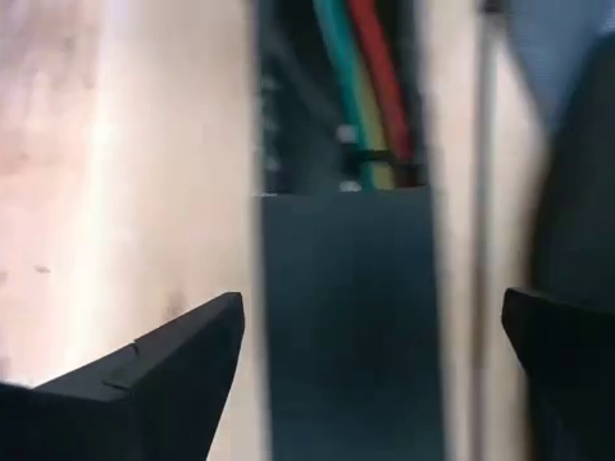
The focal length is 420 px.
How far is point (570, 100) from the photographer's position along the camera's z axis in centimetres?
14.2

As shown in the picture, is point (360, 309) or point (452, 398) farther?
point (452, 398)

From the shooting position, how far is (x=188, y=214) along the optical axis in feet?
0.528

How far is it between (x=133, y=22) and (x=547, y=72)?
0.161 metres

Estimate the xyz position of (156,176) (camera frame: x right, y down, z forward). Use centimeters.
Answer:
(-5.8, -2.1, 16.4)

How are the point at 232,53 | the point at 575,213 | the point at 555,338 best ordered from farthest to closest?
the point at 232,53, the point at 575,213, the point at 555,338

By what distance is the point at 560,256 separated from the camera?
13.4 centimetres

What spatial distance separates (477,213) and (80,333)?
0.511 feet

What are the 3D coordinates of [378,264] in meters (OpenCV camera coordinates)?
(0.015, 0.007, 0.084)

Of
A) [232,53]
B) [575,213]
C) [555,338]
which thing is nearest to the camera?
[555,338]

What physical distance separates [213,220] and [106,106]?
6.3 centimetres

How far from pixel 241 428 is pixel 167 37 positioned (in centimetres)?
15.3

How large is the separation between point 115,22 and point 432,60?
12.6 centimetres

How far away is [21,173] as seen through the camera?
0.556ft

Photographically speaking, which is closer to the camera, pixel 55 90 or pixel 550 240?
pixel 550 240

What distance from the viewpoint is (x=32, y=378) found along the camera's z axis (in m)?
0.161

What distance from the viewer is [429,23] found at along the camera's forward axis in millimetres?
157

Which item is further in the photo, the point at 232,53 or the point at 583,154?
the point at 232,53

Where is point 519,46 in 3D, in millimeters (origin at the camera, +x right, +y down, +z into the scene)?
(79, -69, 149)

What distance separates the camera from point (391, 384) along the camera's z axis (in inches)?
3.19

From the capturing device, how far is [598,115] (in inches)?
5.27

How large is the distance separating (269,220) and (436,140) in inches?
3.67

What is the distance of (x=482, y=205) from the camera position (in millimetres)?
151
